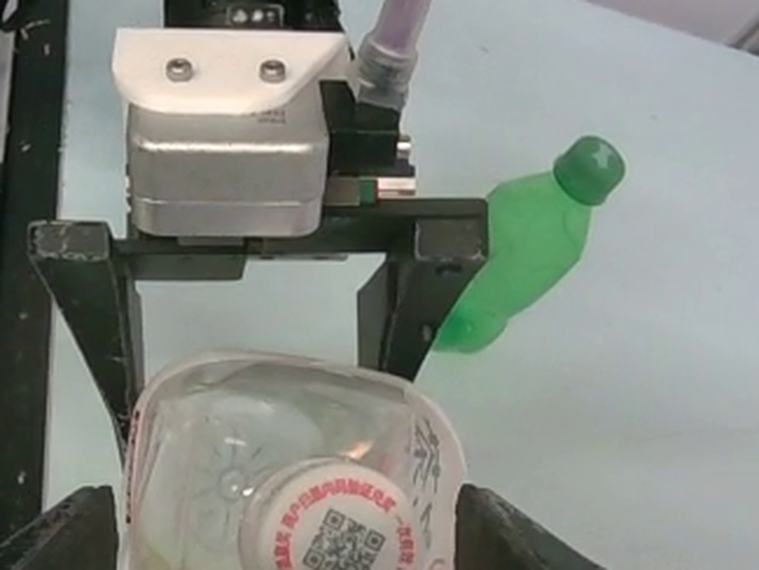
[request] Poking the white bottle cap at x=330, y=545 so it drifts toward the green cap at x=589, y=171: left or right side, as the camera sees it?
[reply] left
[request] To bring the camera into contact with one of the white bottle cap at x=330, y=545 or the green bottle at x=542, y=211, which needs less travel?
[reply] the white bottle cap
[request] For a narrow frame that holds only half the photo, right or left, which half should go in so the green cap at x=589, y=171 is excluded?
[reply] left
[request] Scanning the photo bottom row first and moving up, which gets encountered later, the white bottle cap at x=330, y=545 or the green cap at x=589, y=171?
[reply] the green cap
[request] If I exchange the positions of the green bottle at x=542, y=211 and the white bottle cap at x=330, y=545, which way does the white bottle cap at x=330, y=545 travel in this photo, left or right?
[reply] right
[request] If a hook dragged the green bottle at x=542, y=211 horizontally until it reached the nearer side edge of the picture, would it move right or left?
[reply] right
